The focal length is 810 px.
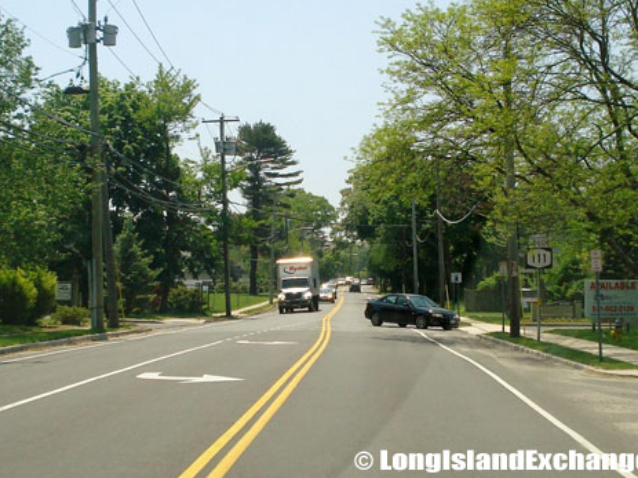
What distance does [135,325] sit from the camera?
37052mm

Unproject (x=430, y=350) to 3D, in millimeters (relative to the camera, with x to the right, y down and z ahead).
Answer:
(3100, 3103, 22552)

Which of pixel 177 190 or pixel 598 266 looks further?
pixel 177 190

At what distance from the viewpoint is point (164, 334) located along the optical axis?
102 ft

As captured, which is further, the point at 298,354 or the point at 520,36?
the point at 520,36

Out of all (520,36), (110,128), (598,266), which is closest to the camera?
(598,266)

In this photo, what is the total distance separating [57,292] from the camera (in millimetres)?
32218

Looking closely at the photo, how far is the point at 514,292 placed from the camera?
1107 inches

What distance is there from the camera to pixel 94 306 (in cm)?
2955

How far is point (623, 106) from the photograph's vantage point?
23.7 metres

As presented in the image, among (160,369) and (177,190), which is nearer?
(160,369)

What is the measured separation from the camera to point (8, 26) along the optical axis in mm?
27851

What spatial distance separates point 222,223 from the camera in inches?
2195

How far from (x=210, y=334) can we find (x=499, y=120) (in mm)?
12803

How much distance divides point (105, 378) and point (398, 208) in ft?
184

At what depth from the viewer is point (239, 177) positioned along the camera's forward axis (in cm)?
5738

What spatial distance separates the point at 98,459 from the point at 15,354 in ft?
47.2

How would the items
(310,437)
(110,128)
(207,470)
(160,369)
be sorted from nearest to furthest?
(207,470) → (310,437) → (160,369) → (110,128)

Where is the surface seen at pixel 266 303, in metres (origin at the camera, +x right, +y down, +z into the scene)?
(-5.11, 6.32, 78.77)

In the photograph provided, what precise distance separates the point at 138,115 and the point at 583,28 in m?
36.6

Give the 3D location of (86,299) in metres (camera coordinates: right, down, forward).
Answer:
(-15.81, 4.12, 54.50)

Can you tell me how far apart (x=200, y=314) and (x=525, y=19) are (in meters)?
35.1

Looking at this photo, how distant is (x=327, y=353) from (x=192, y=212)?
39.6 metres
